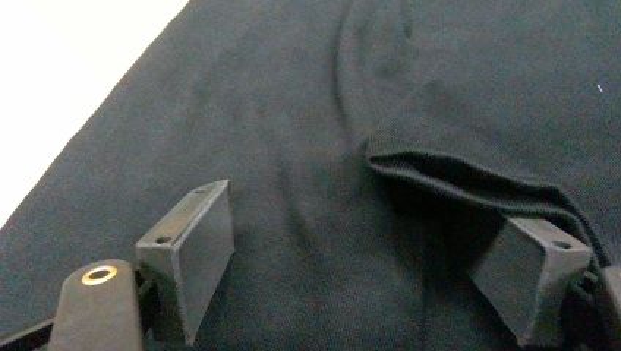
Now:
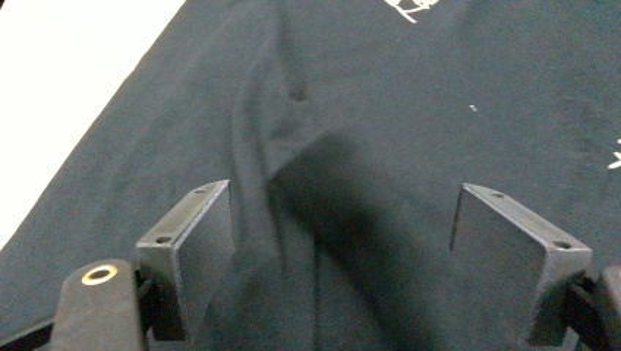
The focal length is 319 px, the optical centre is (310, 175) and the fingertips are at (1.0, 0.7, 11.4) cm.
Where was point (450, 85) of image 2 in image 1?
[575, 56]
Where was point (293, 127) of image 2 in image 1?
[400, 69]
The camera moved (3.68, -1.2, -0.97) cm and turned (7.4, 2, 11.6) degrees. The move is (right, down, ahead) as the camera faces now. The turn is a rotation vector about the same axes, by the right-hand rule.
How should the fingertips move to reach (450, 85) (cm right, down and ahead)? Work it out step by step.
Same point in image 1: (575, 56)
Lens distortion: small
Without the rotation = (575, 56) rotated by (-7.4, -2, -11.6) degrees = (522, 58)
Shift in x = 522 - 450 = 72 px
Pixels from centre = 522 - 310 = 212 px
Depth = (focal length · move right - pixels from centre · move ahead) / shift = (319 · 3.68 - 212 · (-0.97)) / 72 = (1173.92 - (-205.64)) / 72 = 1379.56 / 72 = 19.2 cm
Right of the camera = (x - centre x) · depth / focal length = (450 - 310) · 19.2 / 319 = 8.4 cm
Down from the camera = (y - centre y) · depth / focal length = (85 - 175) · 19.2 / 319 = -5.4 cm
From the fingertips = (right, down, depth) - fingertips = (8.4, -5.4, 19.2) - (1.0, 0.7, 11.4) = (7.4, -6.1, 7.8) cm
If I closed now, would that point be between the fingertips? no
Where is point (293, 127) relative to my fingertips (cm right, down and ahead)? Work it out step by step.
Same point in image 1: (400, 69)
Lens distortion: small
Without the rotation = (400, 69) rotated by (-7.4, -2, -11.6) degrees = (367, 100)
Shift in x = 367 - 293 = 74 px
Pixels from centre = 367 - 310 = 57 px
Depth = (focal length · move right - pixels from centre · move ahead) / shift = (319 · 3.68 - 57 · (-0.97)) / 74 = (1173.92 - (-55.29)) / 74 = 1229.21 / 74 = 16.6 cm
Right of the camera = (x - centre x) · depth / focal length = (293 - 310) · 16.6 / 319 = -0.9 cm
Down from the camera = (y - centre y) · depth / focal length = (127 - 175) · 16.6 / 319 = -2.5 cm
From the fingertips = (right, down, depth) - fingertips = (-0.9, -2.5, 16.6) - (1.0, 0.7, 11.4) = (-1.9, -3.2, 5.2) cm
If I closed now, would that point be between the fingertips? no
